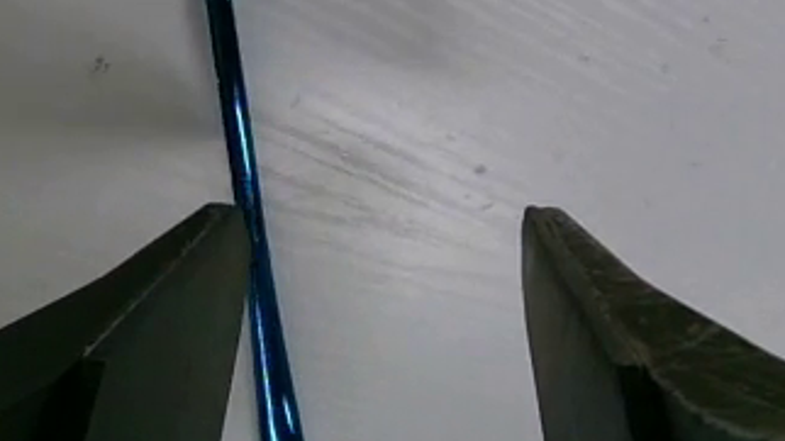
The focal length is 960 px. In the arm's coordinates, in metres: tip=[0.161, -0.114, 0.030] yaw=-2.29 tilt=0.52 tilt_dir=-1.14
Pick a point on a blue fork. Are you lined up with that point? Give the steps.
Blue fork: at (225, 6)
Going straight down, the gripper lands at: (350, 153)
Error right in the picture ≈ -0.019 m
Error up in the picture ≈ 0.030 m
Picture right, in the arm's axes = (cos(yaw), sin(yaw)) = (cos(-2.29), sin(-2.29)) = (-0.659, -0.752)
Picture up, in the arm's axes = (-sin(yaw), cos(yaw)) = (0.752, -0.659)
Move = error right · picture right + error up · picture up = -0.019 · (-0.659, -0.752) + 0.030 · (0.752, -0.659) = (0.035, -0.005) m
New position = tip + move = (0.161, -0.114) + (0.035, -0.005) = (0.196, -0.119) m
Distance to move = √(0.035² + (-0.005)²) = 0.035 m
Lined up (within 0.02 m)? 0.035 ≥ 0.02, so no
